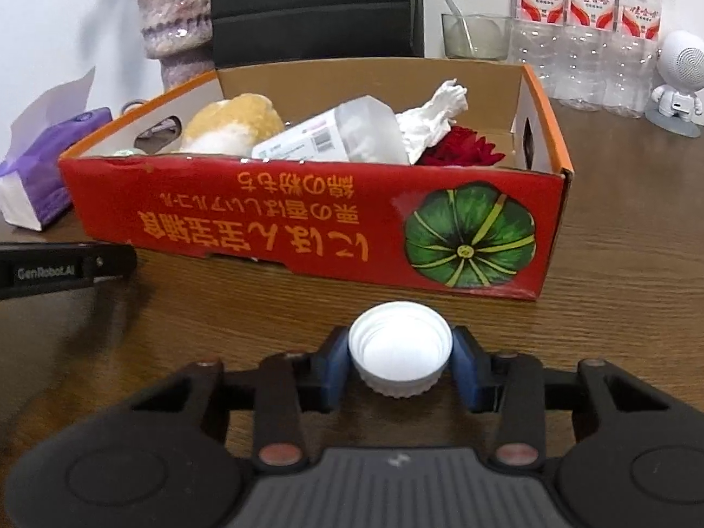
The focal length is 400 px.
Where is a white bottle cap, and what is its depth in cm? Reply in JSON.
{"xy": [399, 352], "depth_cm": 13.5}
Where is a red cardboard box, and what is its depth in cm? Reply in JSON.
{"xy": [313, 218], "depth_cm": 18.6}
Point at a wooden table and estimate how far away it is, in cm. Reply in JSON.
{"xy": [670, 284], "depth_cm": 19.8}
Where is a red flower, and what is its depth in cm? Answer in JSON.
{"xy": [461, 153], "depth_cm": 26.0}
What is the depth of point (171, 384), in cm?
7.5
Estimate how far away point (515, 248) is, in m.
0.17
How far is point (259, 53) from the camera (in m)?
0.43
